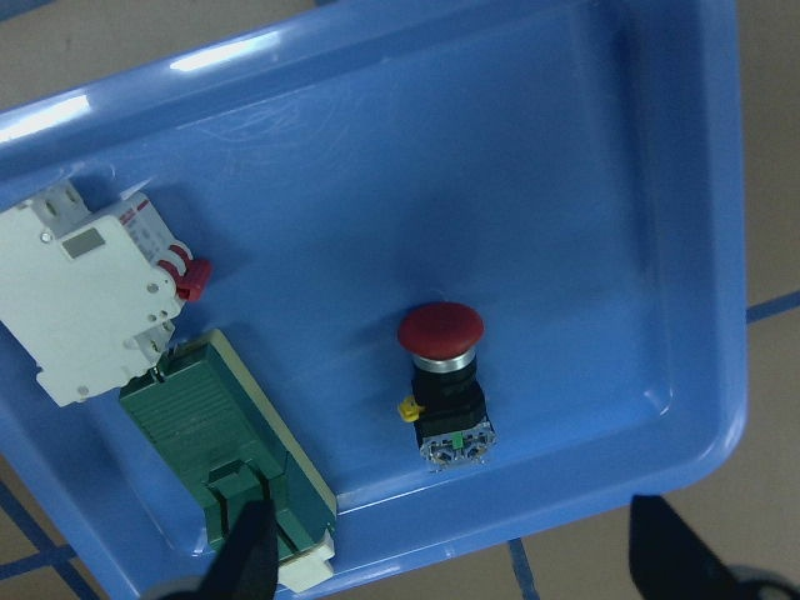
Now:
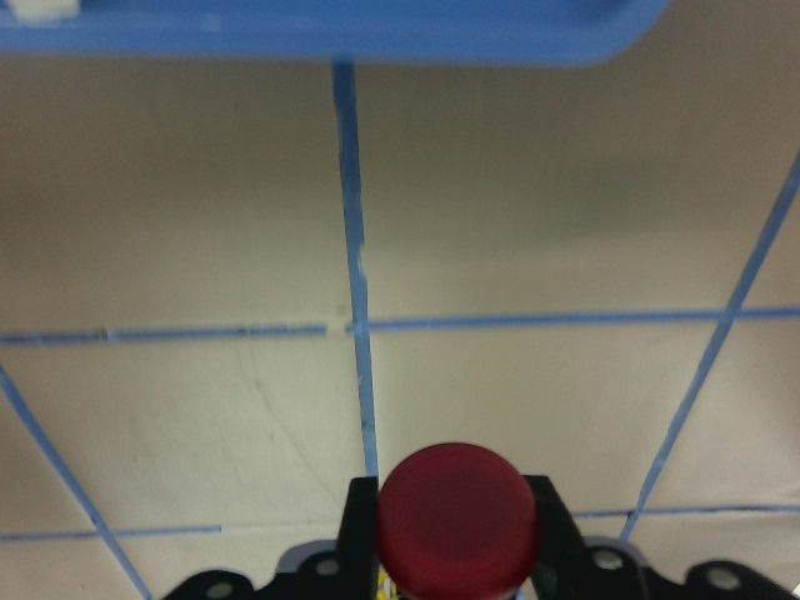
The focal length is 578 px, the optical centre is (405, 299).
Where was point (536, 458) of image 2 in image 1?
out of view
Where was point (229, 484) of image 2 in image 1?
out of view
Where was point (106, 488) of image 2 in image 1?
out of view
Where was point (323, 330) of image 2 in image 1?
out of view
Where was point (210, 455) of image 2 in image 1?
out of view
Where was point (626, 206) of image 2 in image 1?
[754, 559]
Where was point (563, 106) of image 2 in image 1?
[681, 516]
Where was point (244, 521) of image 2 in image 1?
out of view
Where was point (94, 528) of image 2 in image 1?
out of view
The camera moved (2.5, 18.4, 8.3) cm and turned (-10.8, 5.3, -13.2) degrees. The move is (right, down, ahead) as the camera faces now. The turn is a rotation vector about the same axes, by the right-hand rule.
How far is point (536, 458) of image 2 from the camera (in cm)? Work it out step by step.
Match in image 1: out of view, so can't triangulate
Estimated depth ≈ 46.8 cm
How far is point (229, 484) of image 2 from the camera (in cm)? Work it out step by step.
Match in image 1: out of view, so can't triangulate
Estimated depth ≈ 47.1 cm
